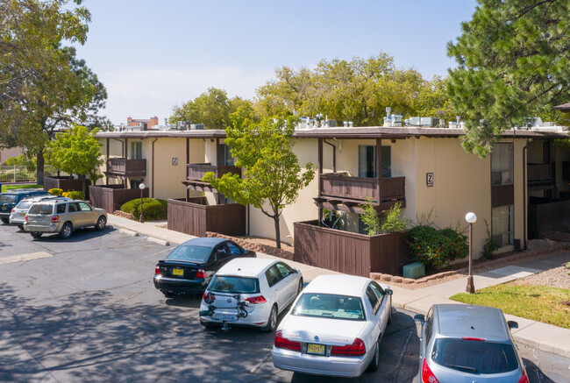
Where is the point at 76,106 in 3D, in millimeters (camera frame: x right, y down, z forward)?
(-6460, -2638, 16359)

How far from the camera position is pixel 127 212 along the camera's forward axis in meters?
31.1

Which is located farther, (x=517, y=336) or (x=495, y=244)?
(x=495, y=244)

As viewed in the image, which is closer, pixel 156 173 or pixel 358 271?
pixel 358 271

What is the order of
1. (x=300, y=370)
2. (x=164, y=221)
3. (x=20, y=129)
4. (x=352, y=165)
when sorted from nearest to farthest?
(x=300, y=370) → (x=20, y=129) → (x=352, y=165) → (x=164, y=221)

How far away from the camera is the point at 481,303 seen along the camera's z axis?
46.5 feet

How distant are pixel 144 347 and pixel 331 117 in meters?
43.2

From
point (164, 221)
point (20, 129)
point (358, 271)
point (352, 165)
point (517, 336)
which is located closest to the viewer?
point (517, 336)

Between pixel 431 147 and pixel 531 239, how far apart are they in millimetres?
9261

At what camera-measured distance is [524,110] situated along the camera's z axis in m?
16.3

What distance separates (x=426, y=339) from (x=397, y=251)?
9.82m

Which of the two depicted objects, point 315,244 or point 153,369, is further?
point 315,244

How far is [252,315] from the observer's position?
11.6 meters

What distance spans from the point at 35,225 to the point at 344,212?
554 inches

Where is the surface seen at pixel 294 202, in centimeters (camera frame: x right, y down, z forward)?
(38, 43, 2159)

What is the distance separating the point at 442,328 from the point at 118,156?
113ft

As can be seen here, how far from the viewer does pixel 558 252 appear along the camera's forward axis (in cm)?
2242

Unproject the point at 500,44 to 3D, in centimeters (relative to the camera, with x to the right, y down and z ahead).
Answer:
(672, -460, 1645)

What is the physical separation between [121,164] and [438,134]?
2296 cm

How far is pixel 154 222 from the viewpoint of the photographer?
1178 inches

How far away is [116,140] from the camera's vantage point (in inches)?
1563

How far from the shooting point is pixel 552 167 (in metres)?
28.6

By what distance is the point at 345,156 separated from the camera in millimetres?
22094
